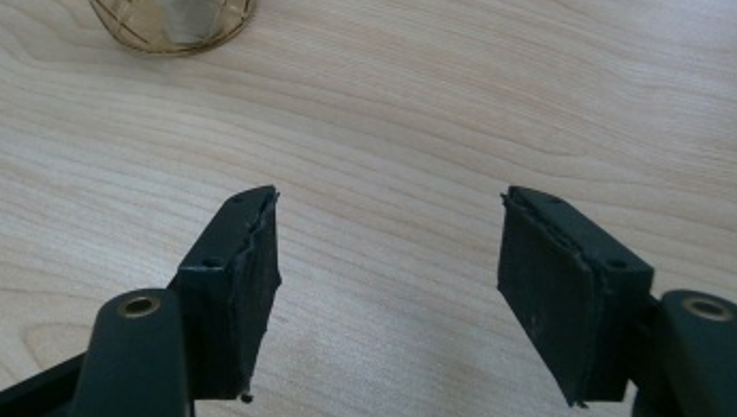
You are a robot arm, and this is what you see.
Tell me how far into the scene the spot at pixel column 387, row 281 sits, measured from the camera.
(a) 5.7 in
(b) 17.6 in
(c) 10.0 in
(a) 5.7 in
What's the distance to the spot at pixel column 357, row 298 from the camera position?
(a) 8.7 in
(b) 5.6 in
(b) 5.6 in
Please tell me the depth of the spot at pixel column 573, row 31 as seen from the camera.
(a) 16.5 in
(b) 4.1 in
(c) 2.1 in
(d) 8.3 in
(d) 8.3 in
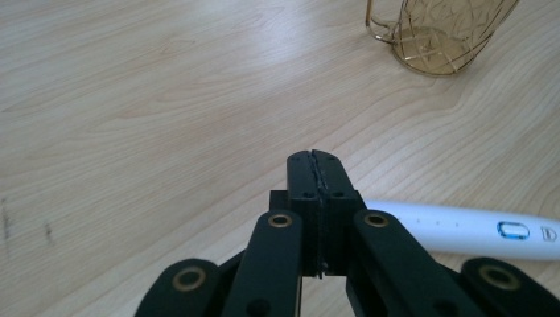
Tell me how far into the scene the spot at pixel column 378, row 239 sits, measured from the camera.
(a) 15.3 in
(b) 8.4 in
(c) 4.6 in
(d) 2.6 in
(d) 2.6 in
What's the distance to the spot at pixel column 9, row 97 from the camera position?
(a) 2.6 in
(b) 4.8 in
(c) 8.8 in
(c) 8.8 in
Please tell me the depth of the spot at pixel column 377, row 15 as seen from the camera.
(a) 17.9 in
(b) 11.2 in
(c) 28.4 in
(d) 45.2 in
(b) 11.2 in
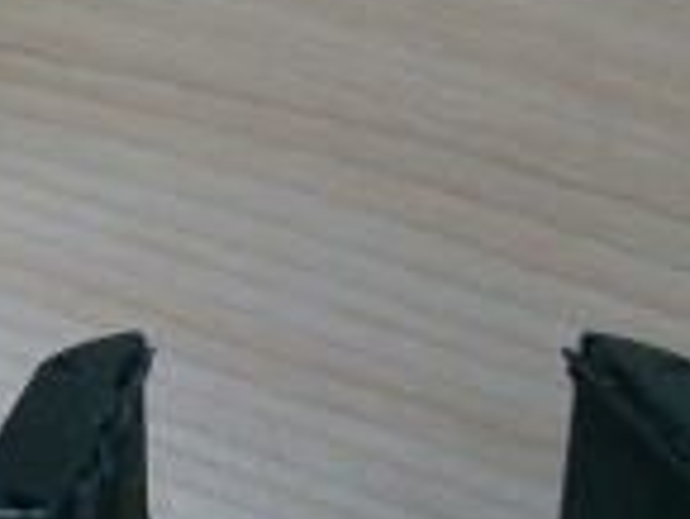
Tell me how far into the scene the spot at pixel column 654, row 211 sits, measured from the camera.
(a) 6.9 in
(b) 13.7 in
(a) 6.9 in
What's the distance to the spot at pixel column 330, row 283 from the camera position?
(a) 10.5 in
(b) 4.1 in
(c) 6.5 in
(c) 6.5 in
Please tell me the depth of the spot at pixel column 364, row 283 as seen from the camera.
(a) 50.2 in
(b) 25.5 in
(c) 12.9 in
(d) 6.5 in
(d) 6.5 in
